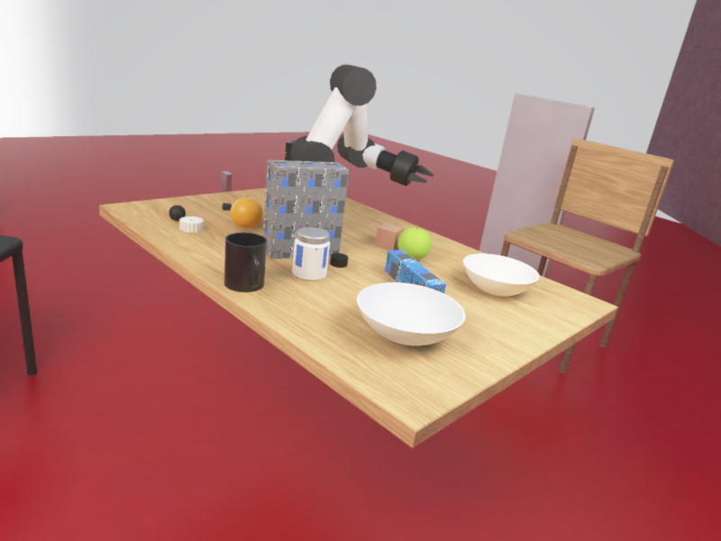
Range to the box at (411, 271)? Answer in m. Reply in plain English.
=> It's about 1.08 m away.
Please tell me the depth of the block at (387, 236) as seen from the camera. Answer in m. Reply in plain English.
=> 1.30 m or so.
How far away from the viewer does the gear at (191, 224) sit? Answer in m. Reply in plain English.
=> The depth is 1.25 m.
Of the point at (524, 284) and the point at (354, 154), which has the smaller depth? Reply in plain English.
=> The point at (524, 284) is nearer.
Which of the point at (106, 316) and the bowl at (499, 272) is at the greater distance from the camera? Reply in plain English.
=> The point at (106, 316) lies farther out.
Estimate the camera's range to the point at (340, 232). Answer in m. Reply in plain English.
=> Approximately 1.21 m.
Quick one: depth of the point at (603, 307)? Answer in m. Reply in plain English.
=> Close to 1.16 m.
